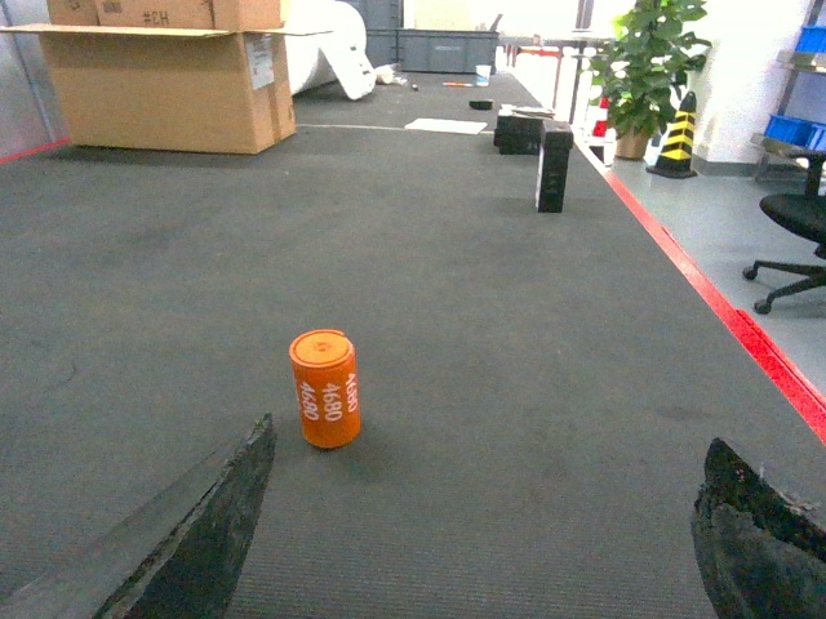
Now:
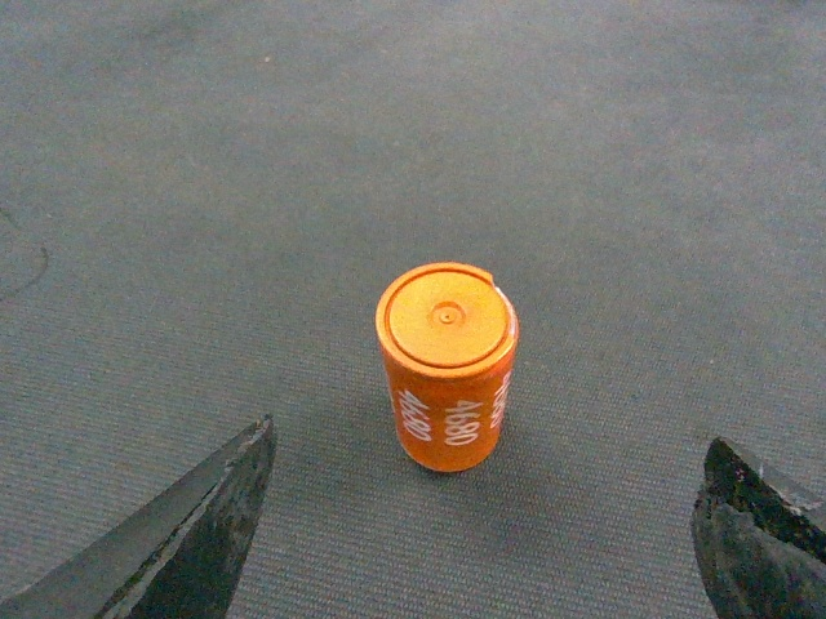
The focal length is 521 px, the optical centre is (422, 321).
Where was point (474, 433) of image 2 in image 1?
[339, 412]
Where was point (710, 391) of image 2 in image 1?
[474, 403]
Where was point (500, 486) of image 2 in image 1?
[358, 451]
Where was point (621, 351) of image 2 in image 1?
[429, 389]
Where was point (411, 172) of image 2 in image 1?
[313, 312]
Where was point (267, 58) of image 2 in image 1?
[218, 253]
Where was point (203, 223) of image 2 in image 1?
[180, 344]
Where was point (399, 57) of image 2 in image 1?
[307, 250]
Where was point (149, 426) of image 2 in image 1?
[155, 442]
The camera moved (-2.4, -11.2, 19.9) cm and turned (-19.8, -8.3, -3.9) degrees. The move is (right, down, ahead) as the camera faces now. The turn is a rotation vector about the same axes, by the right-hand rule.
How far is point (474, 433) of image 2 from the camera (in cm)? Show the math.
In image 1: (339, 412)
Lens distortion: small
With the camera's turn undone = (339, 412) rotated by (19.8, 8.3, 3.9) degrees = (416, 227)
Parallax in y = 227 − 433 = -206 px
Pixels from centre = 227 − 321 = -94 px
Depth = (focal length × move down − pixels from centre × move ahead) ÷ parallax = (521 × (-11.2) − (-94) × 19.9) ÷ (-206) = (-5835.2 − (-1870.6)) ÷ (-206) = -3964.6 ÷ (-206) = 19.2 cm
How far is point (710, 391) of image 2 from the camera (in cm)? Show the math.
In image 1: (474, 403)
Lens distortion: small
With the camera's turn undone = (474, 403) rotated by (19.8, 8.3, 3.9) degrees = (553, 227)
Parallax in y = 227 − 391 = -164 px
Pixels from centre = 227 − 321 = -94 px
Depth = (focal length × move down − pixels from centre × move ahead) ÷ parallax = (521 × (-11.2) − (-94) × 19.9) ÷ (-164) = (-5835.2 − (-1870.6)) ÷ (-164) = -3964.6 ÷ (-164) = 24.2 cm
